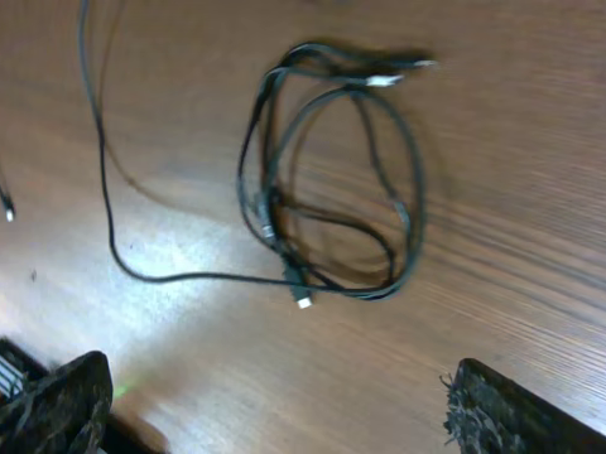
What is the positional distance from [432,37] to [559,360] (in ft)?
0.615

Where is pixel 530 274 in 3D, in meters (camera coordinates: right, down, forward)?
(0.122, 0.025, 0.224)

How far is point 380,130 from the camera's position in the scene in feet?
0.801

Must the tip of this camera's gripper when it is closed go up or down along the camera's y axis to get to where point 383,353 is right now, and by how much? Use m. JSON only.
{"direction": "down", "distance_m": 0.050}

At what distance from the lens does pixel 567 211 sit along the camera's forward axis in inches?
8.25

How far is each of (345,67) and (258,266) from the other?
0.501ft

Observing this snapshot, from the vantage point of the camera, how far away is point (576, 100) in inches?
7.80

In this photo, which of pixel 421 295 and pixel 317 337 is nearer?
pixel 421 295

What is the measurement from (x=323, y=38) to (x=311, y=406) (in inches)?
10.31

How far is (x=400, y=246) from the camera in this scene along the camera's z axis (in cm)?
25.4

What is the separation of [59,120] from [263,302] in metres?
0.268

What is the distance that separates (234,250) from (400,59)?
177mm

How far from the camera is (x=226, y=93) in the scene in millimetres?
288

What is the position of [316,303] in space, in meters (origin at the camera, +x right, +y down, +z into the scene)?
(0.009, 0.054, 0.292)

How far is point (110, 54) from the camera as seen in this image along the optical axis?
33.3cm

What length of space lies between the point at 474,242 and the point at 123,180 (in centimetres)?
29.1

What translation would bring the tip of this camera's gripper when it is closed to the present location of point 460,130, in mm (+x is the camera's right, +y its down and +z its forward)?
(89, -87, 129)

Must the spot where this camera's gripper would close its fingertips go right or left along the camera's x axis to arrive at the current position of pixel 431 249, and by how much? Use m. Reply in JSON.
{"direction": "right", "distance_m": 0.080}

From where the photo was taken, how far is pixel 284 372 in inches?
12.60

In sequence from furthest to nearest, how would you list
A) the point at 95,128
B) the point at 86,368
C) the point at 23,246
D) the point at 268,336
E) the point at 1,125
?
the point at 23,246 → the point at 1,125 → the point at 95,128 → the point at 268,336 → the point at 86,368

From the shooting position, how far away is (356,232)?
0.870ft

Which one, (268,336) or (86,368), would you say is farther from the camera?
(268,336)

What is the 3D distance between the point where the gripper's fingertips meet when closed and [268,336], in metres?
0.232

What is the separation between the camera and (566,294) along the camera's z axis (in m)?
0.218

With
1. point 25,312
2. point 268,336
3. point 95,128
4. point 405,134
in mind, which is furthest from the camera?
point 25,312

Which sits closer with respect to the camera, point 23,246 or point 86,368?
point 86,368

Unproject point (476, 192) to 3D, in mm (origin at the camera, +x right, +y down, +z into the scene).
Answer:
(95, -19, 227)
